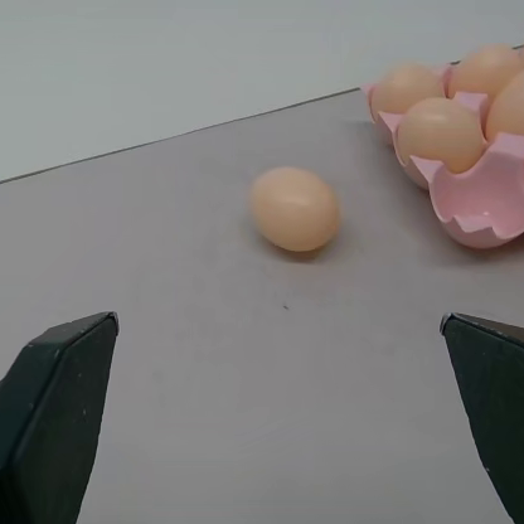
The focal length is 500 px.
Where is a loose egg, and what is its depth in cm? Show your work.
Position in the image: (296, 210)
Opposite edges: (251, 209), (339, 209)
Size in pixels = 339 − 251 = 88 px
Real size ≈ 4.2 cm
Depth = focal length × real size / size in pixels = 500 × 4.2 / 88 = 23.9 cm
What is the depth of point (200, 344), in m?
0.217
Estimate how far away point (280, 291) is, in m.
0.233
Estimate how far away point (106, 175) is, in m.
0.311
